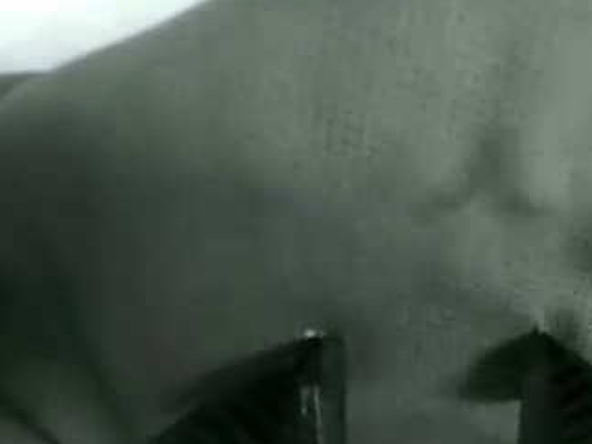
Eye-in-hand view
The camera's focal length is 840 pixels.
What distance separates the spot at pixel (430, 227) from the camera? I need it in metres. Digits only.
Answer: 0.110
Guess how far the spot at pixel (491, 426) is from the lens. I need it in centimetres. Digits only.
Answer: 13.2
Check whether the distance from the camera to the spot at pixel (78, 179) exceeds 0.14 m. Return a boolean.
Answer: false
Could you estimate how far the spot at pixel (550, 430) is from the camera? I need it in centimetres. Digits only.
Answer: 10.0
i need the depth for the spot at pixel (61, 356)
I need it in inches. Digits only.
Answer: 4.7
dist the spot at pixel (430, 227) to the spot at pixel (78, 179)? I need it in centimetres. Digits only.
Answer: 4.5
